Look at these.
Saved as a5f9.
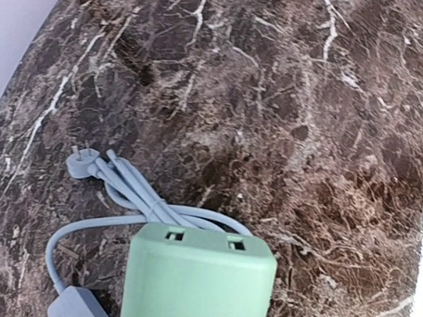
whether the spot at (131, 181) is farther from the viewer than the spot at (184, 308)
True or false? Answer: true
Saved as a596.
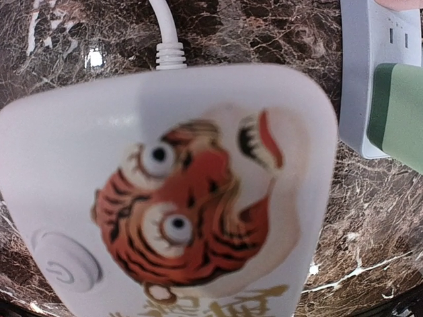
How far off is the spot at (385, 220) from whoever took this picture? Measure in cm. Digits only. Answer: 15.4
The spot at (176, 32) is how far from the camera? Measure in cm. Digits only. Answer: 8.9
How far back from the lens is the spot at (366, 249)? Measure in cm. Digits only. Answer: 16.6
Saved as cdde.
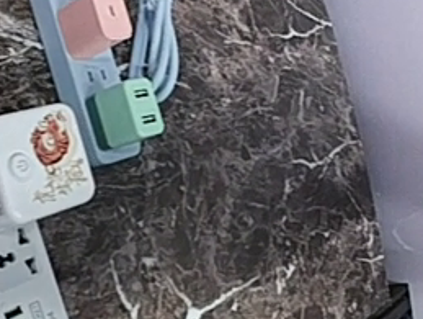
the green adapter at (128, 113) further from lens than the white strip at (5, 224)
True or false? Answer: true
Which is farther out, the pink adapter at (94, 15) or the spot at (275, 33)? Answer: spot at (275, 33)
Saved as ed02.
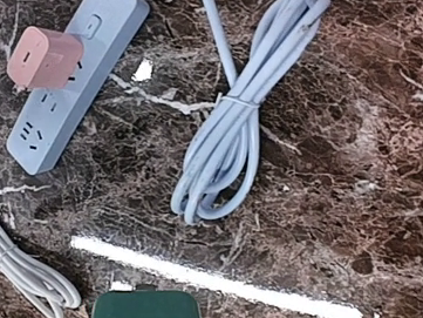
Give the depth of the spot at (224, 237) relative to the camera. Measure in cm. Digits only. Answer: 29.9
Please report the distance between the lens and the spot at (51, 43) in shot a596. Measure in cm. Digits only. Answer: 9.3
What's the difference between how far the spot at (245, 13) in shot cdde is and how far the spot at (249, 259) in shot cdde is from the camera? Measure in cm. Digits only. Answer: 8.7
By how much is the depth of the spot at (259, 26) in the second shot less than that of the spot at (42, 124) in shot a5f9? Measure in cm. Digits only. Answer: 28.3
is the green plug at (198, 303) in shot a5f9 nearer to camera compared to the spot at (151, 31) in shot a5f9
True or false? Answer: true
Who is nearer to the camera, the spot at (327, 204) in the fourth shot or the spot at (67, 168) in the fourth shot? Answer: spot at (327, 204) in the fourth shot
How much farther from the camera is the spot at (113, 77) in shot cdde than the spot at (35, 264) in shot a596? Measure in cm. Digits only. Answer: 25.8
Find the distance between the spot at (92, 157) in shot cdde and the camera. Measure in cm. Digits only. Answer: 39.5
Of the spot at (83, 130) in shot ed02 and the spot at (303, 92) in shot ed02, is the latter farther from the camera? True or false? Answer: false
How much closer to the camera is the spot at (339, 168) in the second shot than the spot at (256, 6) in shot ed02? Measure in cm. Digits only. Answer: 13.9
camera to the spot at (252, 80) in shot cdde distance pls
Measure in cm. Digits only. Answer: 60.9
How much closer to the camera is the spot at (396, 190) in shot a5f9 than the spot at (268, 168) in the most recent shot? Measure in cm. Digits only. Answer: 4.6
